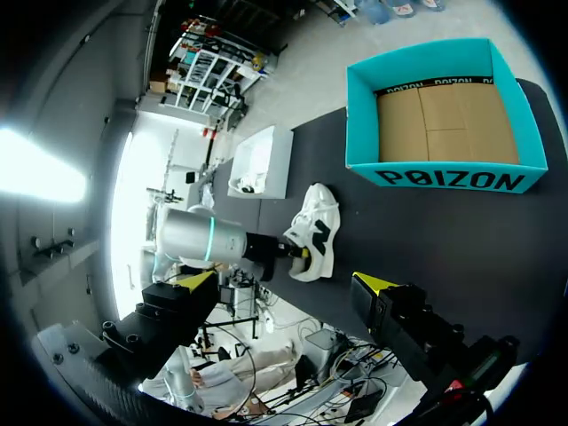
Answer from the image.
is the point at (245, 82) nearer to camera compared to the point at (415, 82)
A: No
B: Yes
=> A
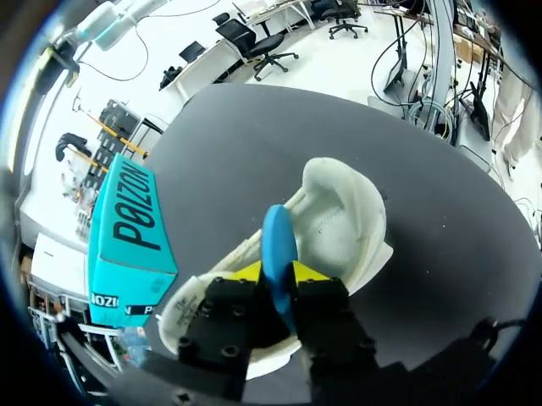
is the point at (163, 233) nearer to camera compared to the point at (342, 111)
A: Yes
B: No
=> B
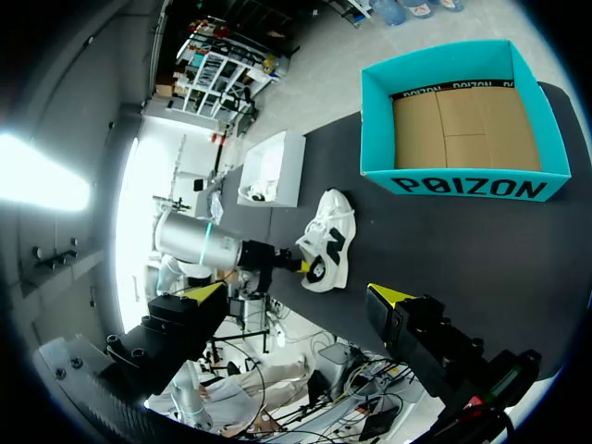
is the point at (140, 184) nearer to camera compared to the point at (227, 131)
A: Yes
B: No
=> A
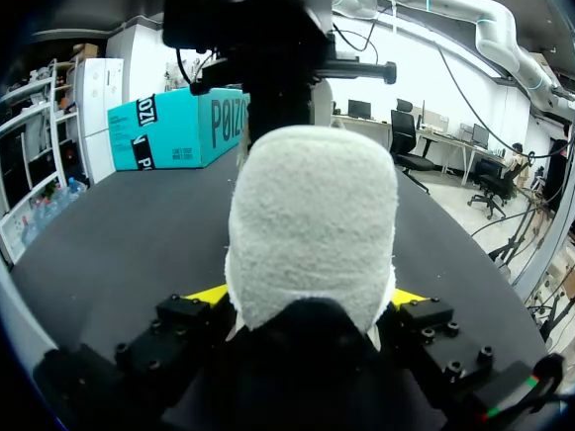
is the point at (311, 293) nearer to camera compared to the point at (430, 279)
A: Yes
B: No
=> A
